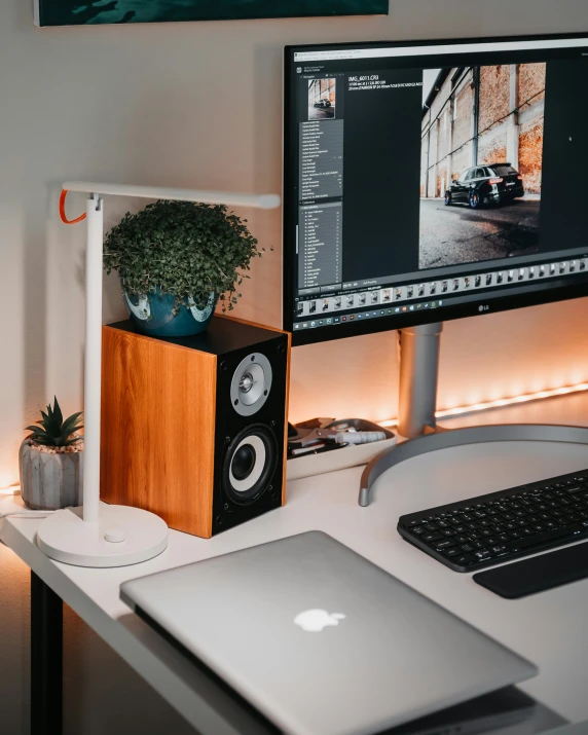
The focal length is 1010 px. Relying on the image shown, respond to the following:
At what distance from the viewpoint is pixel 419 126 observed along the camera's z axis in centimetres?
138

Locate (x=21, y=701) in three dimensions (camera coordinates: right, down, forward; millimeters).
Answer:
(-400, 490, 1486)

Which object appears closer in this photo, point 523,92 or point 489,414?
point 523,92

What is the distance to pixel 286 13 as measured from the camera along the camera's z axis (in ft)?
4.67

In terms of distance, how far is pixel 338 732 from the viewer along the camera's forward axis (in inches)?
32.0

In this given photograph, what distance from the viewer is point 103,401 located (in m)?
1.32

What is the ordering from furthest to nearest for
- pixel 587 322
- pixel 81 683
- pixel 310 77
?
pixel 587 322, pixel 81 683, pixel 310 77

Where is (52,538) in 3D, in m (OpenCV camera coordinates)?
(-0.28, 0.20, 1.19)

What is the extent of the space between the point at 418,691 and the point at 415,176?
76 centimetres

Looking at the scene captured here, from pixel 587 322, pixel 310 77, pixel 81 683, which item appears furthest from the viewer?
pixel 587 322

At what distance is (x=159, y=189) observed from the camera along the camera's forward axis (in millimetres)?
1070

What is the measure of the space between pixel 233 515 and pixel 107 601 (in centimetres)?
23

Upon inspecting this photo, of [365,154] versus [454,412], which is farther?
[454,412]

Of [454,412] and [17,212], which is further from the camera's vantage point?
[454,412]

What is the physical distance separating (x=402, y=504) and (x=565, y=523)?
22 centimetres

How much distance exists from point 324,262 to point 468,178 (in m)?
0.26

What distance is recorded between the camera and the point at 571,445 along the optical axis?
1.58 metres

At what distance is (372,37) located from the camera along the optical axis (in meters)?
1.54

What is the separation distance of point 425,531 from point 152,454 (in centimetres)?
35

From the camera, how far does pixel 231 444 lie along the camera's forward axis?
1.24m

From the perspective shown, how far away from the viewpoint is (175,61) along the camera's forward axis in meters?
1.37

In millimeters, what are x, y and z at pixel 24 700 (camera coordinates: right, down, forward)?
(-396, 489, 1488)

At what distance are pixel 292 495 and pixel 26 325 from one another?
0.42 meters
